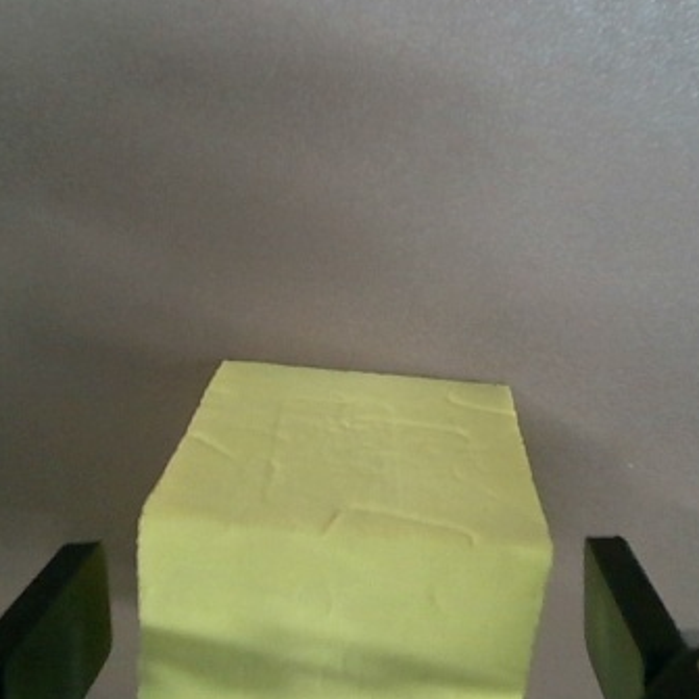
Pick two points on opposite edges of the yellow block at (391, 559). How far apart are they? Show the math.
Physical span ~ 6.1 cm
Opposite edges: (138, 557), (549, 561)
Span in pixels = sqrt((549 - 138)**2 + (561 - 557)**2) = 411 px
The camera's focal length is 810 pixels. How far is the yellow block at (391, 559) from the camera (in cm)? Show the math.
Depth = focal length * physical span / span in pixels = 810 * 6.1 / 411 = 12.0 cm
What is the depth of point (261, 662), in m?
0.12
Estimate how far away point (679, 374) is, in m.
0.18
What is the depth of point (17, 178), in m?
0.16
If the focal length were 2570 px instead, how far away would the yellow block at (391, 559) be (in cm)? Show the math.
Depth = focal length * physical span / span in pixels = 2570 * 6.1 / 411 = 38.1 cm
